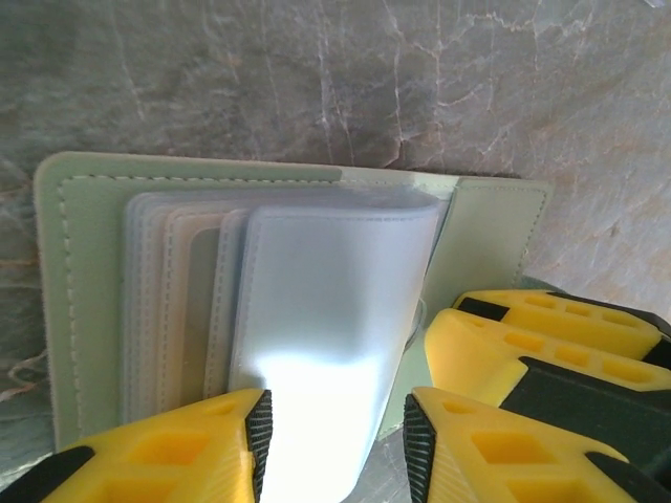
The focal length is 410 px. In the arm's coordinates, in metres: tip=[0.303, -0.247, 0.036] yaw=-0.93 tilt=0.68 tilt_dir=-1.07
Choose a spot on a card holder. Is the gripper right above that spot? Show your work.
Card holder: at (333, 275)
Where the gripper would land: (313, 382)
Error right in the picture ≈ 0.007 m
Error up in the picture ≈ 0.027 m
Picture right, in the arm's axes = (cos(yaw), sin(yaw)) = (cos(-0.93), sin(-0.93)) = (0.598, -0.802)
Picture up, in the arm's axes = (-sin(yaw), cos(yaw)) = (0.802, 0.598)
Move = error right × picture right + error up × picture up = 0.007 × (0.598, -0.802) + 0.027 × (0.802, 0.598) = (0.026, 0.011) m
Target = tip + move = (0.303, -0.247) + (0.026, 0.011) = (0.329, -0.236) m
Distance to move = √(0.026² + 0.011²) = 0.028 m
Lined up (within 0.02 m)? 0.028 ≥ 0.02, so no
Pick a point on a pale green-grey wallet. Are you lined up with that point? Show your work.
Pale green-grey wallet: at (480, 220)
Where the gripper would land: (313, 382)
Error right in the picture ≈ 0.080 m
Error up in the picture ≈ 0.012 m
Picture right, in the arm's axes = (cos(yaw), sin(yaw)) = (cos(-0.93), sin(-0.93)) = (0.598, -0.802)
Picture up, in the arm's axes = (-sin(yaw), cos(yaw)) = (0.802, 0.598)
Move = error right × picture right + error up × picture up = 0.080 × (0.598, -0.802) + 0.012 × (0.802, 0.598) = (0.057, -0.057) m
Target = tip + move = (0.303, -0.247) + (0.057, -0.057) = (0.360, -0.304) m
Distance to move = √(0.057² + (-0.057)²) = 0.081 m
Lined up (within 0.02 m)? 0.081 ≥ 0.02, so no
